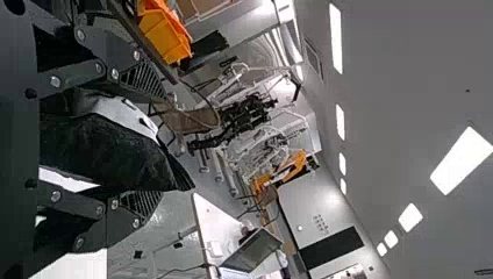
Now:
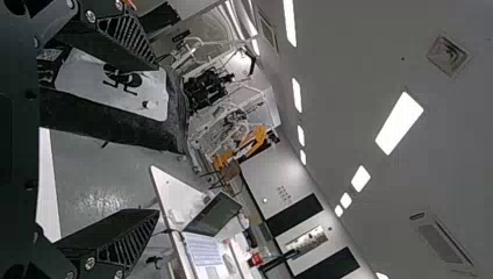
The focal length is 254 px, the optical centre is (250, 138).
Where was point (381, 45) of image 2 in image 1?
[441, 76]
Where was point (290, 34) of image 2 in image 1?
[336, 62]
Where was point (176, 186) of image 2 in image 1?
[216, 215]
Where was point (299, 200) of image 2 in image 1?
[337, 232]
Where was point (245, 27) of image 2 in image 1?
[291, 54]
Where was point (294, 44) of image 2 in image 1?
[341, 72]
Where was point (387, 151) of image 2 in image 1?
[445, 191]
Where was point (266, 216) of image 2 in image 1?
[301, 246]
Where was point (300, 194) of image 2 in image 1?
[338, 226]
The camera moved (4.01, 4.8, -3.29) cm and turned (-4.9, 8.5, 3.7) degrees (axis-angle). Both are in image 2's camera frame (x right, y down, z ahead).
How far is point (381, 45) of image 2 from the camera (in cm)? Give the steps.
Same point in image 1: (441, 76)
Lens distortion: small
Without the rotation = (441, 76) rotated by (4.9, -8.5, -3.7) degrees = (387, 49)
Disparity in x = 387 - 381 = 6 px, too small to triangulate
Depth by eye ≈ 247.8 cm
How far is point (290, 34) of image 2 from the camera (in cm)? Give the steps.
Same point in image 1: (336, 62)
Lens distortion: small
Without the rotation = (336, 62) rotated by (4.9, -8.5, -3.7) degrees = (292, 37)
Disparity in y = 37 - 34 = 3 px, too small to triangulate
Depth by eye ≈ 442.6 cm
